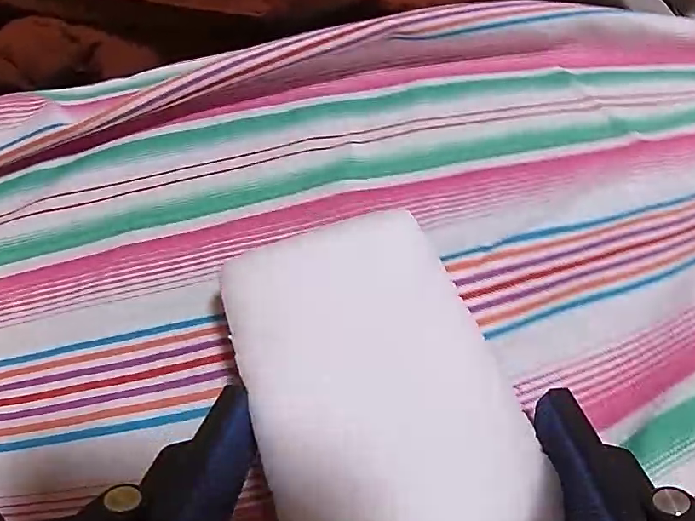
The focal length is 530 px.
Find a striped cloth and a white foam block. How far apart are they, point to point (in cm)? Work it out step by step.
Striped cloth: pixel (693, 226), depth ≈ 17.7 cm
White foam block: pixel (409, 477), depth ≈ 9.6 cm
Difference across the image ≈ 12.4 cm
Depth difference = 17.7 − 9.6 = 8.1 cm
Distance = √(difference across the image² + depth difference²) = √(12.4² + 8.1²) = 14.8 cm
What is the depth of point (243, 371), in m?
0.116
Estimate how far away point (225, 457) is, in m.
0.093
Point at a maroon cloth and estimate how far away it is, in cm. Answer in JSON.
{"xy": [144, 3], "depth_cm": 29.6}
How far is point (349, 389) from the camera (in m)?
0.110
